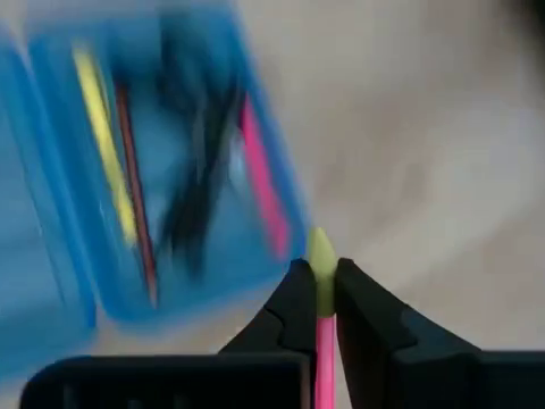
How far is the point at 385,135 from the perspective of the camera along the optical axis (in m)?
0.317

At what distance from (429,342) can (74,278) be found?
9.59 inches

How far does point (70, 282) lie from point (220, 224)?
10.5cm

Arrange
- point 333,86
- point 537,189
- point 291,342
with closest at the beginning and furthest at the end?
1. point 291,342
2. point 333,86
3. point 537,189

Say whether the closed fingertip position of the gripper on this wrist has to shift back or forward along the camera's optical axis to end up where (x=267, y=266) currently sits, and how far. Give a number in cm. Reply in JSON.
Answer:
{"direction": "forward", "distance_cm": 16.2}

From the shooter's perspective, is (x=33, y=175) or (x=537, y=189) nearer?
(x=33, y=175)

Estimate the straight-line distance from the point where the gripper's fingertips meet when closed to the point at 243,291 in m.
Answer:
0.166

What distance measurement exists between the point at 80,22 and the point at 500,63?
378mm

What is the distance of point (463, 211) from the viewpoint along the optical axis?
0.323 meters

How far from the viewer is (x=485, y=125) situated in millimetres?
343

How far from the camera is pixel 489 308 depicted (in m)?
0.313

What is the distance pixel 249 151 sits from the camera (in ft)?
0.896

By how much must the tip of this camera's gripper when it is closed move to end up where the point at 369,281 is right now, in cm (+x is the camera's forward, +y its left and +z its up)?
(-1.9, -1.0, 0.1)

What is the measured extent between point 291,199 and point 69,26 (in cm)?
20.3

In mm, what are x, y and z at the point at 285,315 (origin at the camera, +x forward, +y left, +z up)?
(71, -3, -21)

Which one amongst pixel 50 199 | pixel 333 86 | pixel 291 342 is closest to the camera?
pixel 291 342

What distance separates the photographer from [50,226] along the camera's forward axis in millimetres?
246

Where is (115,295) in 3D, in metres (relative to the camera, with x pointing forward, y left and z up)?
(0.247, 0.105, -0.061)

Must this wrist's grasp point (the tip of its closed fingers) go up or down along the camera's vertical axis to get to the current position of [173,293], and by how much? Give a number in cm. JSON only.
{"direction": "down", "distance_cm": 4.1}

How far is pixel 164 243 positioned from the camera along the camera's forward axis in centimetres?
25.8

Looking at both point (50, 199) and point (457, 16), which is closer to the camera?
point (50, 199)

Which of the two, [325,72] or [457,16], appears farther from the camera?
[457,16]

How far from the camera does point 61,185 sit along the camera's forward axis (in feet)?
0.824

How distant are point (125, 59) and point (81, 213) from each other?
0.376 ft

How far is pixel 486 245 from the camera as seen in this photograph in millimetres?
323

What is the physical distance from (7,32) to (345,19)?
261 mm

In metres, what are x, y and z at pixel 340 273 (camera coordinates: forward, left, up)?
(0.095, -0.018, -0.018)
